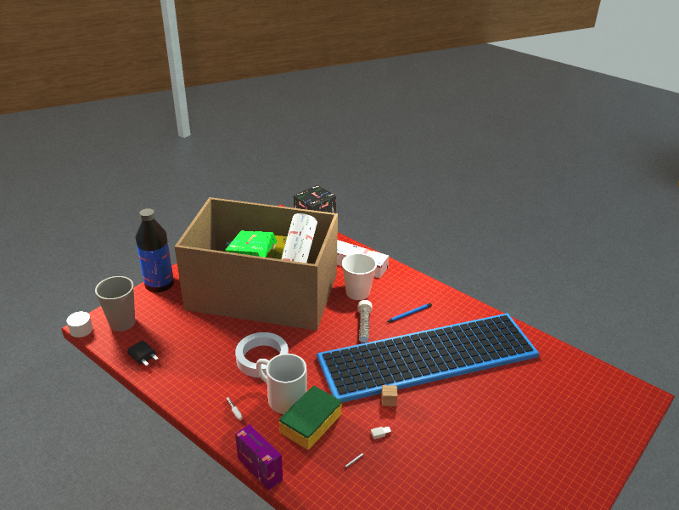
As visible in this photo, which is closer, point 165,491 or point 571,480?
point 571,480

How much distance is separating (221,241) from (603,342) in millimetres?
1789

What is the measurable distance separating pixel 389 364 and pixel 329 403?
0.17 m

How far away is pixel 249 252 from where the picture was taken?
1.41 meters

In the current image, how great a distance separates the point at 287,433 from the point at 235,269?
36.2cm

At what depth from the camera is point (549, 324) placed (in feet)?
9.17

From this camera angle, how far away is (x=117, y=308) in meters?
1.37

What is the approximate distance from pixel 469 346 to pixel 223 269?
529 mm

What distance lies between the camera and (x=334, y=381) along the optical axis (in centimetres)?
129.0

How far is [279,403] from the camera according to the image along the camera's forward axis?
1.23 metres

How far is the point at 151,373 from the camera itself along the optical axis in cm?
132.0

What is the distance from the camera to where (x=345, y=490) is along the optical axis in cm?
111.5

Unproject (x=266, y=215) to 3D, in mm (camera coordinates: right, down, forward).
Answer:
(-164, -89, 1523)

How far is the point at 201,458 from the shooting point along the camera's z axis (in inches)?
87.54

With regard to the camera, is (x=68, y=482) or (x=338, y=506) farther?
(x=68, y=482)

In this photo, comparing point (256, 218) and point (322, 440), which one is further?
point (256, 218)

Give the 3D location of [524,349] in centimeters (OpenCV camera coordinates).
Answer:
(37.8, 19.3, 137.1)
